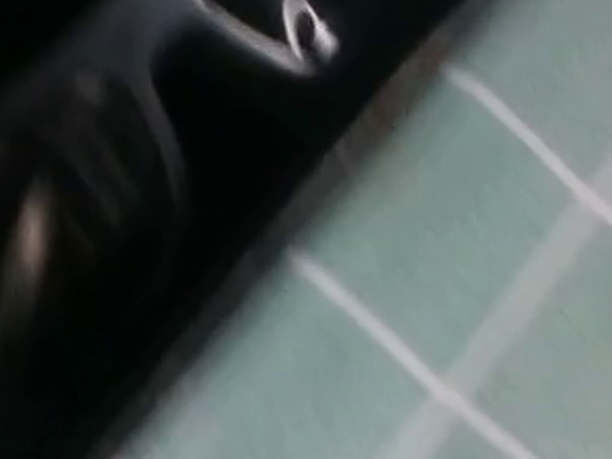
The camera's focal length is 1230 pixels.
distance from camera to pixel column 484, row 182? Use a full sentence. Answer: Relative to the camera, pixel column 484, row 182 sits at a depth of 208mm.
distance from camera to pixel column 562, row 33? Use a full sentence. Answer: Relative to the camera, pixel column 562, row 33 sits at a depth of 218mm.
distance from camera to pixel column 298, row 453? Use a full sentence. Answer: Relative to the camera, pixel column 298, row 453 sits at a depth of 191mm.
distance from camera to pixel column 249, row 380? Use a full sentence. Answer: Relative to the camera, pixel column 249, row 380 sits at a depth of 193mm.
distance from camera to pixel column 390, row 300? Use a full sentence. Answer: Relative to the camera, pixel column 390, row 300 sits at a depth of 200mm.
